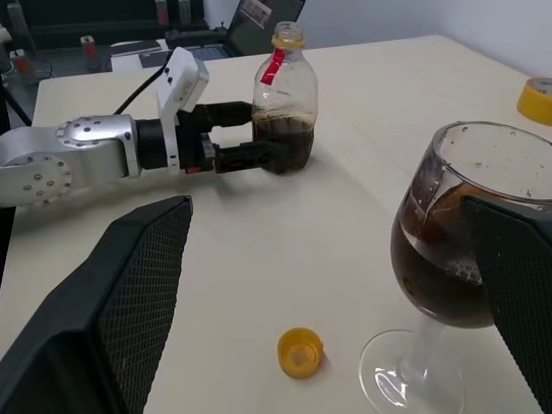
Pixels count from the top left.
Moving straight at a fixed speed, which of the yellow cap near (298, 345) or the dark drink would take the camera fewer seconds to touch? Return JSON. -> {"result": "the yellow cap"}
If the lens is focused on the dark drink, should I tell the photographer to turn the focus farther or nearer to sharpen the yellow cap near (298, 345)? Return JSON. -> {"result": "nearer"}
